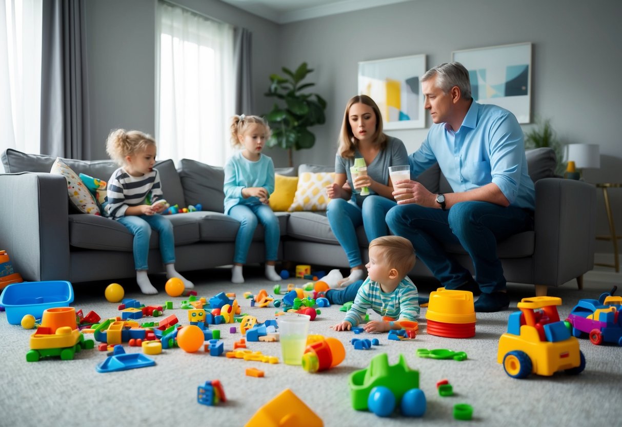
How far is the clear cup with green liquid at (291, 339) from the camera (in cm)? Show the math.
Opposite edges: (293, 313), (293, 365)
True size ≈ 15.6 cm
Apparent size = 365 - 313 = 52 px
Focal length ≈ 540 px
Depth = focal length × true size / apparent size = 540 × 15.6 / 52 = 162.0 cm
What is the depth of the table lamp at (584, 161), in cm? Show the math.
Opposite edges: (565, 159), (600, 159)
True size ≈ 30.0 cm
Apparent size = 600 - 565 = 35 px
Depth = focal length × true size / apparent size = 540 × 30.0 / 35 = 462.9 cm
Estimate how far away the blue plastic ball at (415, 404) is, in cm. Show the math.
Opposite edges: (413, 388), (413, 417)
True size ≈ 6.5 cm
Apparent size = 417 - 388 = 29 px
Depth = focal length × true size / apparent size = 540 × 6.5 / 29 = 121.0 cm
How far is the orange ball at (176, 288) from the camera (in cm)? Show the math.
Opposite edges: (164, 287), (184, 287)
True size ≈ 10.8 cm
Apparent size = 184 - 164 = 20 px
Depth = focal length × true size / apparent size = 540 × 10.8 / 20 = 291.6 cm
